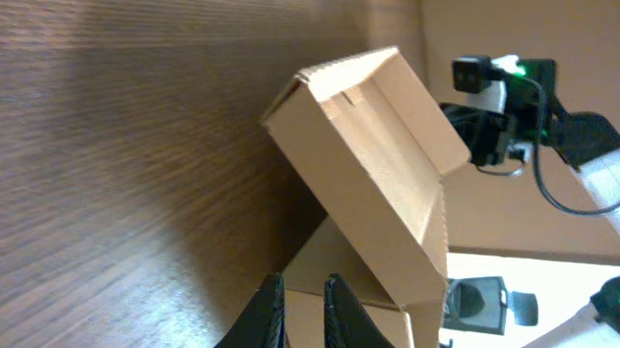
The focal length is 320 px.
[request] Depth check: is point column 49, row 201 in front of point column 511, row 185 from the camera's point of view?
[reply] yes
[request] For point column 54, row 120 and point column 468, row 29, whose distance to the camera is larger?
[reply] point column 468, row 29
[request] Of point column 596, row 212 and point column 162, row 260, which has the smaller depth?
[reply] point column 162, row 260
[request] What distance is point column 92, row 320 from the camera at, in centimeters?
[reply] 13.3 cm
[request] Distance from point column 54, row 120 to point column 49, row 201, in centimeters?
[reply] 3.2 cm
